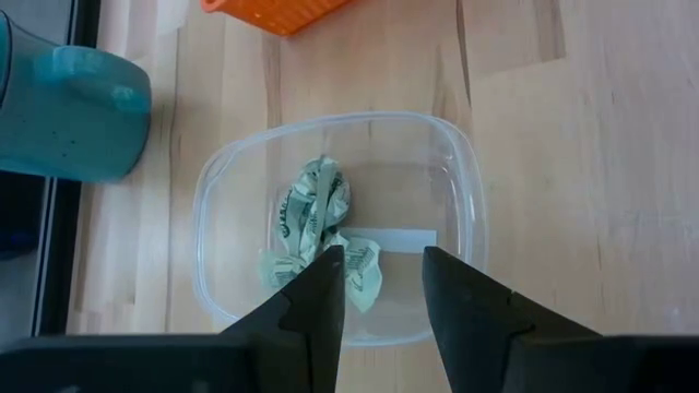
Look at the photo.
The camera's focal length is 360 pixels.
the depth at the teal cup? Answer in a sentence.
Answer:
The estimated depth of the teal cup from the camera is 233 millimeters.
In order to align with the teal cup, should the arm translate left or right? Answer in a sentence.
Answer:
Relative to my fingers, the teal cup is on my left.
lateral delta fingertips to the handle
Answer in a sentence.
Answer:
Taken left-right from the claw, the handle is located 177 millimeters left.
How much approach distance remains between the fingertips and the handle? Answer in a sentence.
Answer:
Along where the gripper points, the separation between its tips and the handle is 152 millimeters.
